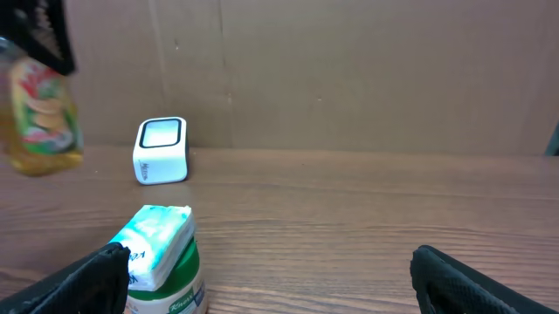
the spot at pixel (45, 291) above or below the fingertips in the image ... below
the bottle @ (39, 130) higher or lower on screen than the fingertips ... higher
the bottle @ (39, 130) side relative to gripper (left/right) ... left
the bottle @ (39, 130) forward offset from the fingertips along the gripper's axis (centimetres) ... 17
